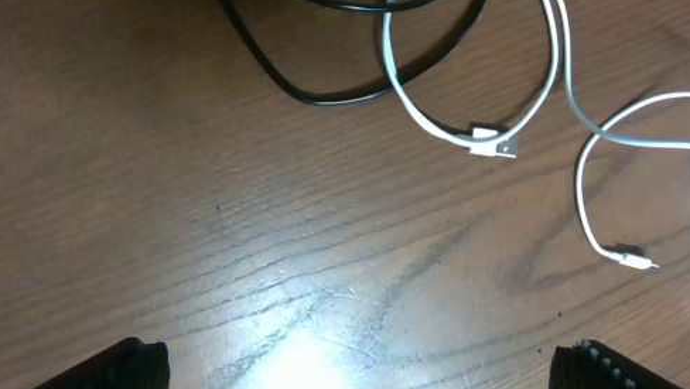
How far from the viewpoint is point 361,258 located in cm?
24.2

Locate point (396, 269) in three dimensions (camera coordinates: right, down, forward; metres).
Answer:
(0.028, 0.041, 0.247)

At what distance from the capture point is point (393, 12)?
228 millimetres

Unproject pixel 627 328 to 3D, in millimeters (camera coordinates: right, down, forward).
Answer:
(180, 86, 283)

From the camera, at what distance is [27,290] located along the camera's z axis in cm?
21.3

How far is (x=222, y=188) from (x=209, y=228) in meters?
0.020

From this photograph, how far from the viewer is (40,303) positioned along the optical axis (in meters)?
0.215

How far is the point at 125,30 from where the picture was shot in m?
0.208

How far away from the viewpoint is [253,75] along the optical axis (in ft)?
0.723

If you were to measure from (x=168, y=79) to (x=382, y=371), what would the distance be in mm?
186

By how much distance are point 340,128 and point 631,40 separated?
0.581 feet

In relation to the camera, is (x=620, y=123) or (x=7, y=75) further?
(x=620, y=123)

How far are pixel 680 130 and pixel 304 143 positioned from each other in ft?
0.751

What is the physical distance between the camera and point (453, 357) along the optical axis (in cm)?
26.1

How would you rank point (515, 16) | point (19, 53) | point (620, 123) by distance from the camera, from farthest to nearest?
point (620, 123)
point (515, 16)
point (19, 53)

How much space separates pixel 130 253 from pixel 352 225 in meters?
0.108

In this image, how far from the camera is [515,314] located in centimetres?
26.5

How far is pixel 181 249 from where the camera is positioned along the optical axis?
224 mm

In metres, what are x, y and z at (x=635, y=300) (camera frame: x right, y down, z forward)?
(0.184, 0.067, 0.281)

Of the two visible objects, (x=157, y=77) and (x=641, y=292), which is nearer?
(x=157, y=77)

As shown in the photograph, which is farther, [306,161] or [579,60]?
[579,60]

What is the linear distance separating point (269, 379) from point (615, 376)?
7.77 inches

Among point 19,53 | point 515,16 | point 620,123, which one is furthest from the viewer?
point 620,123
